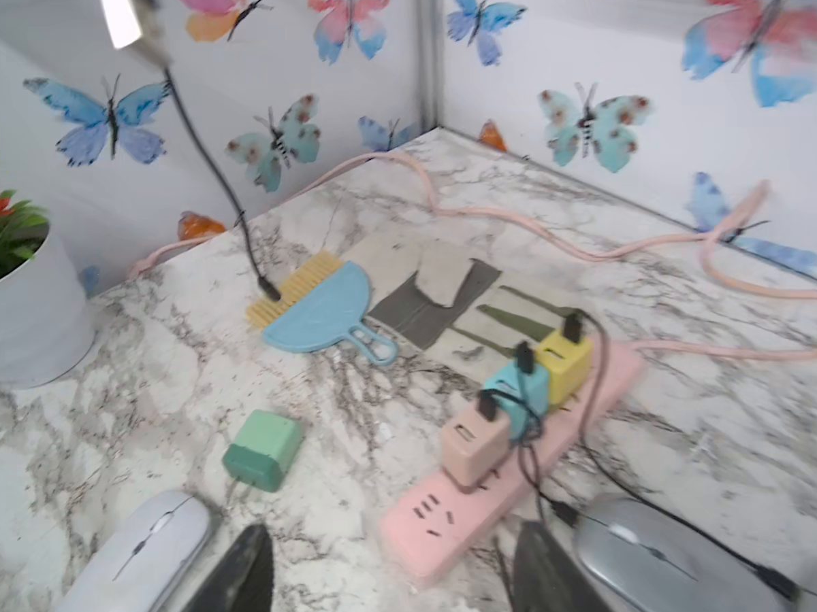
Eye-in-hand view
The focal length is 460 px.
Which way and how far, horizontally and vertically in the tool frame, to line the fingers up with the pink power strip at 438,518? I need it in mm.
35 right, 158 down
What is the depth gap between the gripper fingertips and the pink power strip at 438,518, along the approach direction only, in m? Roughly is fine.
0.14
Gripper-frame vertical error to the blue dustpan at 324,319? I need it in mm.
133 down
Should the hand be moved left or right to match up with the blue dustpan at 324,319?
left
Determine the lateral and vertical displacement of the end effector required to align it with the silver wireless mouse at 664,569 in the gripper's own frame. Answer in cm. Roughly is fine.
16 right, 16 down
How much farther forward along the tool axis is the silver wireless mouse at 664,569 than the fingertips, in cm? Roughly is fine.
11
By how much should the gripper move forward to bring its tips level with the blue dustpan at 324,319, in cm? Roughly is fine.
33
